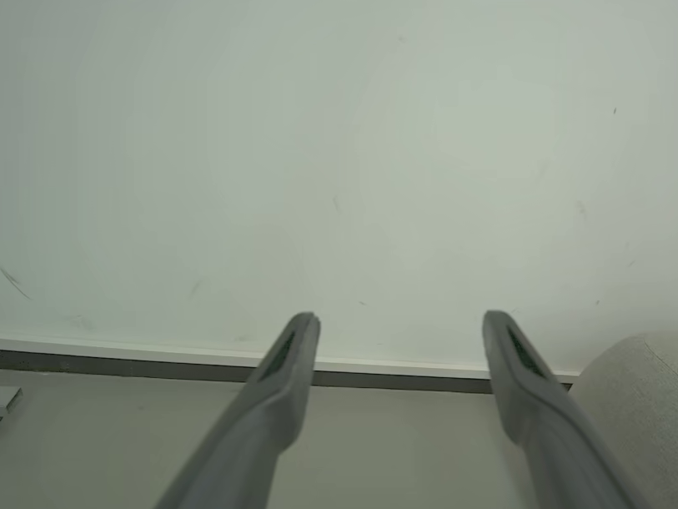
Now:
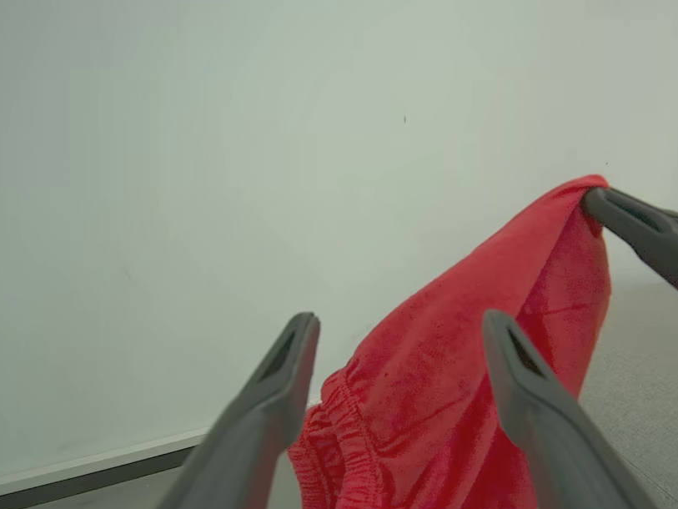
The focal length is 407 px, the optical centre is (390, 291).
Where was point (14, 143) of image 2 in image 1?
[282, 70]
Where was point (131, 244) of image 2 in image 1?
[341, 177]
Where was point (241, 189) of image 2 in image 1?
[443, 149]
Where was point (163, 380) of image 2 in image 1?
[327, 305]
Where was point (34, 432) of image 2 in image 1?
[220, 318]
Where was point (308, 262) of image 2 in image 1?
[478, 231]
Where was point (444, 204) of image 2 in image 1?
[625, 206]
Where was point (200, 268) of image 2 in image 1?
[387, 213]
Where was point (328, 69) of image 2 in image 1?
[554, 49]
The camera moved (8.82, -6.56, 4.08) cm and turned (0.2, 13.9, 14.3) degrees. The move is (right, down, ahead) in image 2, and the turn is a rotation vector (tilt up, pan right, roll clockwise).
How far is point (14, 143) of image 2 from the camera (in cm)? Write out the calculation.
Match in image 1: (282, 70)
Lens distortion: too large to triangulate
Estimated depth: about 43.9 cm
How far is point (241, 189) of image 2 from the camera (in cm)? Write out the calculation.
Match in image 1: (443, 149)
Lens distortion: small
With the camera's turn undone = (443, 149) rotated by (-0.2, -13.9, -14.3) degrees = (308, 153)
Shift in x = 308 - 241 = 67 px
Pixels from centre = 308 - 390 = -82 px
Depth = (focal length * move right - pixels from centre * move ahead) / shift = (407 * 8.82 - (-82) * 4.08) / 67 = (3589.74 - (-334.56)) / 67 = 3924.3 / 67 = 58.6 cm
